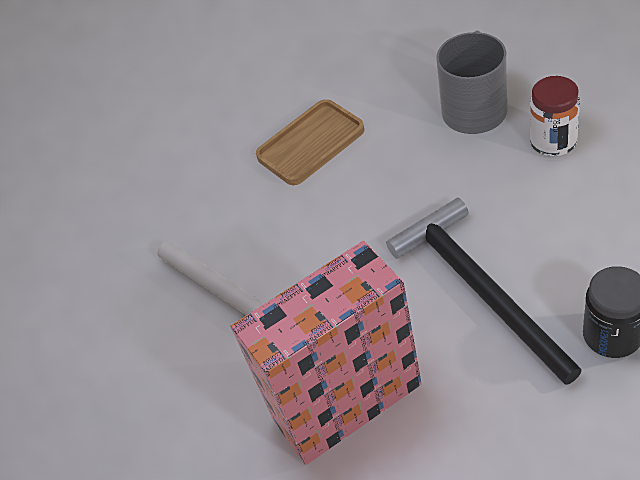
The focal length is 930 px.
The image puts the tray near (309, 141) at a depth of 52.3 inches.
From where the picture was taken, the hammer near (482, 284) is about 43.4 inches away.
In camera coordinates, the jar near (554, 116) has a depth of 46.3 inches.
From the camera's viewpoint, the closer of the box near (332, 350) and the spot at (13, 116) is the box near (332, 350).
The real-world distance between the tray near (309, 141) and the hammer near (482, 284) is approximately 14.3 inches.
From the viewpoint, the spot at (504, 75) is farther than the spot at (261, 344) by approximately 13.7 inches.
